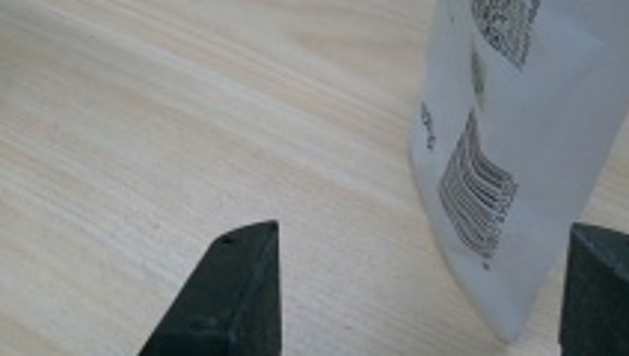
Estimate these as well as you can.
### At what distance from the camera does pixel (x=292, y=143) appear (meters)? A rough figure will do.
0.20 m

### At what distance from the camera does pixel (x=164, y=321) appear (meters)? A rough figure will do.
0.07 m

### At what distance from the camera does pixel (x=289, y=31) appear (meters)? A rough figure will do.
0.24 m

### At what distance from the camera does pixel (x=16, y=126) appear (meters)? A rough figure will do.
0.21 m

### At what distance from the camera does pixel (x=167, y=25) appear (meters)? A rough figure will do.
0.25 m

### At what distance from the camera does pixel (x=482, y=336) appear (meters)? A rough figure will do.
0.16 m

